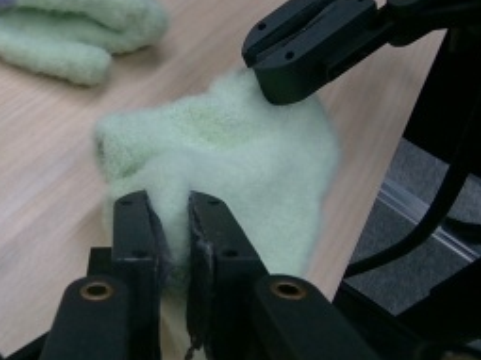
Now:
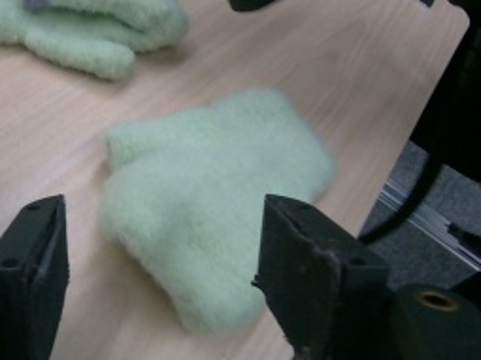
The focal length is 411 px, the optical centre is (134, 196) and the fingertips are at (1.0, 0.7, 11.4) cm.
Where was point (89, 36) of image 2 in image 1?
[61, 38]
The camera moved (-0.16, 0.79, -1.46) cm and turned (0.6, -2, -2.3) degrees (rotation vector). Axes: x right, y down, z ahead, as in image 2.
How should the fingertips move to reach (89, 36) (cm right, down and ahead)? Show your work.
Same point in image 1: (61, 38)
Lens distortion: small
With the camera's turn undone = (61, 38) rotated by (-0.6, 2, 2.3) degrees = (82, 41)
Shift in x = 82 − 89 = -7 px, too small to triangulate
Depth by eye ≈ 19.0 cm
Right of the camera = (x − centre x) × depth / focal length = (89 − 134) × 19.0 / 411 = -2.1 cm
Down from the camera = (y − centre y) × depth / focal length = (36 − 196) × 19.0 / 411 = -7.4 cm
Offset = (right, down, depth) − fingertips = (-2.1, -7.4, 19.0) − (1.0, 0.7, 11.4) = (-3.1, -8.1, 7.6) cm
Between the fingers? no
